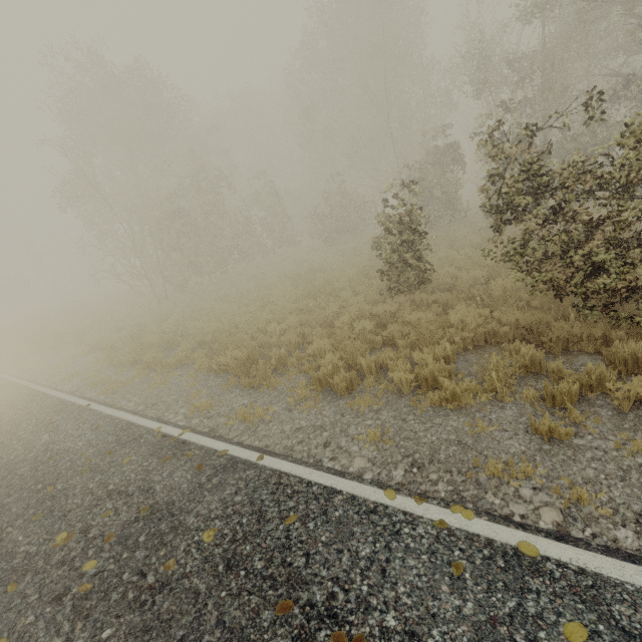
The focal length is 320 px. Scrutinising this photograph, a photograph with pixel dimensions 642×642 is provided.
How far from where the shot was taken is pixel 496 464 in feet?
11.3

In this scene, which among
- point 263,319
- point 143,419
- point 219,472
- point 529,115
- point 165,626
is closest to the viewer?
point 165,626

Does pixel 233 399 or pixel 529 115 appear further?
pixel 529 115

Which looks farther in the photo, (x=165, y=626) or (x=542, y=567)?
(x=165, y=626)

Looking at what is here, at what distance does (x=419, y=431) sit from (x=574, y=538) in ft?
6.17

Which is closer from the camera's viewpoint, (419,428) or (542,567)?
(542,567)

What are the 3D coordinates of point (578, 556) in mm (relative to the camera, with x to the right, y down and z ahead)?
(2027, 1854, 2529)

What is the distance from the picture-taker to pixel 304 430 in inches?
198

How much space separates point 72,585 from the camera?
329cm

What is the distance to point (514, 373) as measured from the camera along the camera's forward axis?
4715 mm

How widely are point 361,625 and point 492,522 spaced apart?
144cm

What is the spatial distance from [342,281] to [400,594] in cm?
965

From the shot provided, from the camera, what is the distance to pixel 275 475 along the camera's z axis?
13.4 feet

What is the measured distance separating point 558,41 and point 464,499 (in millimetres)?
15371

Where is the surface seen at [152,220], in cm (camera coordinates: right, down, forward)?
(-873, -524, 1669)

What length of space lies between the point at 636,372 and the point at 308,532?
4.81 metres

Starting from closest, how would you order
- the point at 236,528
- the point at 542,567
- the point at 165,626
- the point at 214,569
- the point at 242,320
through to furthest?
the point at 542,567 → the point at 165,626 → the point at 214,569 → the point at 236,528 → the point at 242,320

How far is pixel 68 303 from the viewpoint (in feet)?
102

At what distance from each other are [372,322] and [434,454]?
3.80 m

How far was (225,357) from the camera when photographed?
725cm

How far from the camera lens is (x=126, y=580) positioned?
10.5 feet

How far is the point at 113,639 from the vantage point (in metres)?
2.72

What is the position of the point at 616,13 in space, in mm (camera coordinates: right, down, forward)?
(9541, -9930, 10367)
